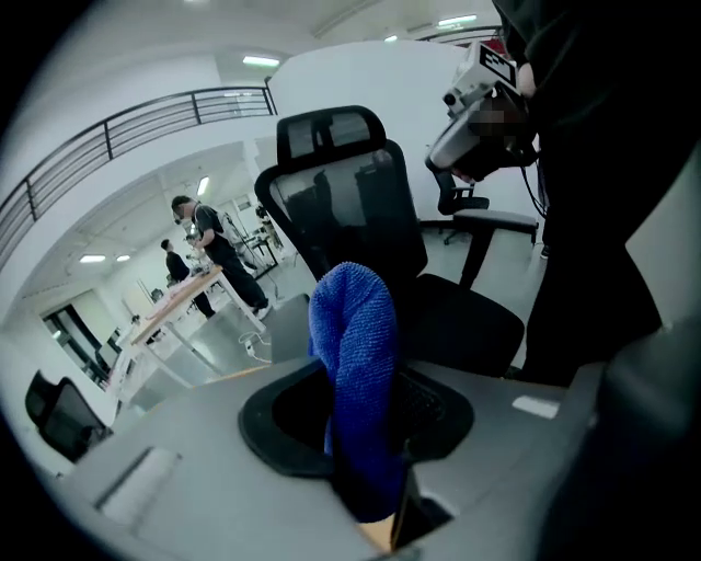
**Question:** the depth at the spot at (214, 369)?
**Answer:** 124.2 centimeters

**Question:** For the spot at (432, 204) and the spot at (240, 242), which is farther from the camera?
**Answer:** the spot at (432, 204)

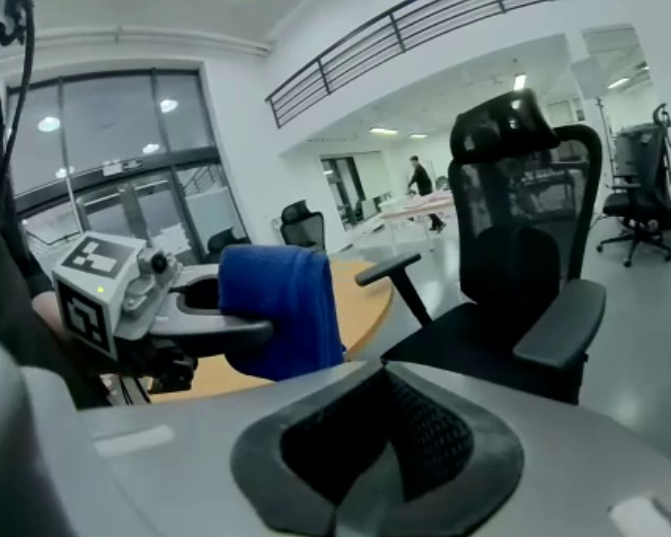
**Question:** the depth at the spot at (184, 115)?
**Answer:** 363.5 centimeters

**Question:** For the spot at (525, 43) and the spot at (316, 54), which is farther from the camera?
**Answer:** the spot at (316, 54)

